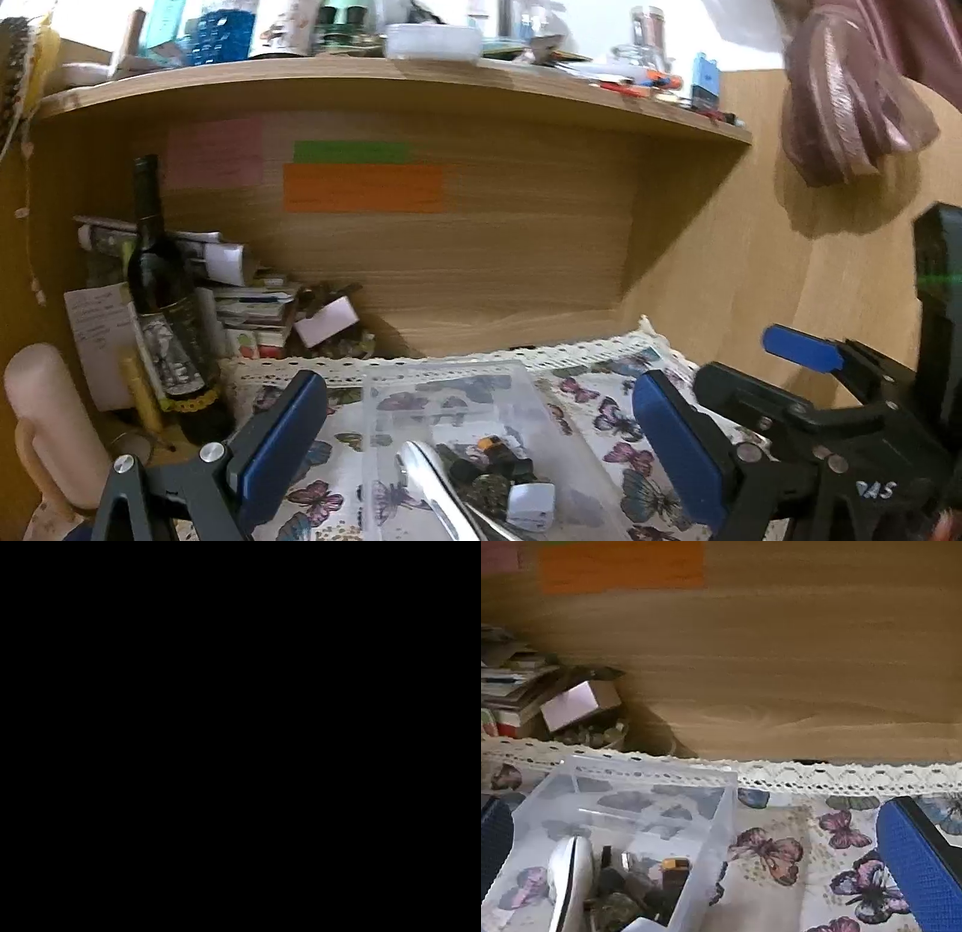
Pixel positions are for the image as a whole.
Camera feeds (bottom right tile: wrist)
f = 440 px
The camera sees the table at pixel (846, 872) at a depth of 35.2 cm.
In terms of distance to the camera, between the spot at (869, 860) and the spot at (608, 825) the larger belongs to the spot at (608, 825).
The camera is separated from the spot at (943, 923) by 7.7 cm.
Looking through the camera, the spot at (866, 793) is about 43.5 cm away.
Measured point to point, the table at pixel (846, 872) and the spot at (608, 825) are 22.8 cm apart.
